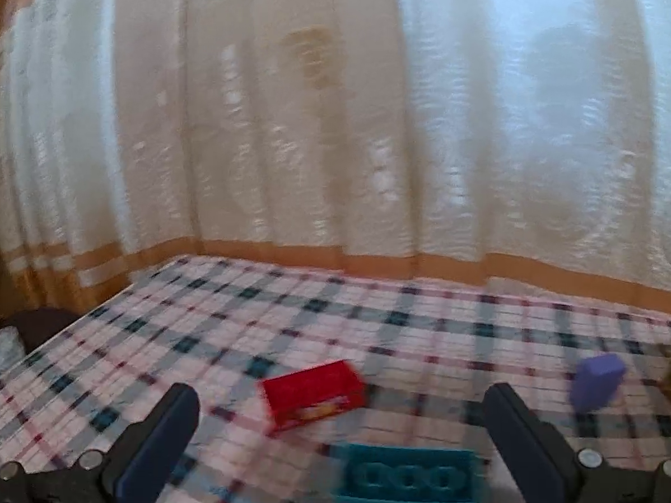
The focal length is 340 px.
If this picture were rotated 180 degrees, would the teal toy brick near (407, 488) end up to the right or left of the purple block near (597, 382)? Answer in JSON. Answer: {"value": "right"}
Dragging the mouse pointer from the purple block near (597, 382) to the teal toy brick near (407, 488) in this image, which way would it move, left or right? Answer in JSON. Answer: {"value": "left"}
